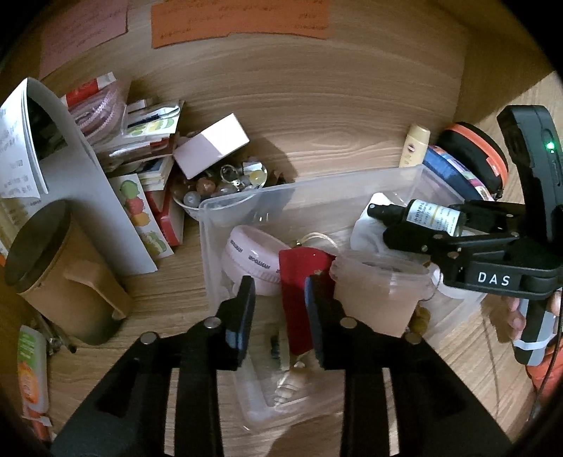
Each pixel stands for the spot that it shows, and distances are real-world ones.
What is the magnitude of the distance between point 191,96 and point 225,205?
0.151 meters

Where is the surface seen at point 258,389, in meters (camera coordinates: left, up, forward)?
(0.017, -0.121, 0.129)

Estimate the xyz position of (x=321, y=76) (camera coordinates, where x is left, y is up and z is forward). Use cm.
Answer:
(-5.1, 19.5, 22.5)

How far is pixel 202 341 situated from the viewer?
6.7 centimetres

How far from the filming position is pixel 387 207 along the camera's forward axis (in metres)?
0.180

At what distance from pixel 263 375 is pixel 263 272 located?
0.083m

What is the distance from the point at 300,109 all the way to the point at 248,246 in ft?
0.671

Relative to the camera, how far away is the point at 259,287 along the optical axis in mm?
150

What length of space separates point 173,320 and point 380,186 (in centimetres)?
24.8

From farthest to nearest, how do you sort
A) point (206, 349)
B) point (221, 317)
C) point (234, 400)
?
point (234, 400) > point (221, 317) > point (206, 349)

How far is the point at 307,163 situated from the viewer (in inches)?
12.28

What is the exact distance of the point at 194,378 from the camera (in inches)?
1.99

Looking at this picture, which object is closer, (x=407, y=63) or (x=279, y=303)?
(x=279, y=303)

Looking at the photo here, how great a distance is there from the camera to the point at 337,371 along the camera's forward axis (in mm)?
139

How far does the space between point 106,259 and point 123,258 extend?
22mm

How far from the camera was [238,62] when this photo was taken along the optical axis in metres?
0.191

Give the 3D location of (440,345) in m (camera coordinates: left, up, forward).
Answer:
(-0.151, -0.111, 0.141)

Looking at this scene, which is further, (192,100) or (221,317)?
(192,100)

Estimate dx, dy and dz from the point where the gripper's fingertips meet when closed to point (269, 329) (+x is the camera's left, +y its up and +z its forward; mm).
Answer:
(10, -50, 37)

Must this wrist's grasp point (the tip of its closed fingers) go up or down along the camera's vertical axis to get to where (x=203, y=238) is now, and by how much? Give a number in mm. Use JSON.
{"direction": "up", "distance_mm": 28}

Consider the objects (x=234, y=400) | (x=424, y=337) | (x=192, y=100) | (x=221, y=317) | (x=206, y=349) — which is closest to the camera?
(x=206, y=349)

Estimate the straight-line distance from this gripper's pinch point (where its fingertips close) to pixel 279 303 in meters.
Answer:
0.062

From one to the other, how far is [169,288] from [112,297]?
0.081 meters

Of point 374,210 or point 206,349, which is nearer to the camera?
point 206,349

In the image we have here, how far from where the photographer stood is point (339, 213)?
0.222 metres

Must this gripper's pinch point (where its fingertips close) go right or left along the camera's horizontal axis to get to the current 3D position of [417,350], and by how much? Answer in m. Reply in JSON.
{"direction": "right", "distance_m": 0.049}

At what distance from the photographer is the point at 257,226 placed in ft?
0.653
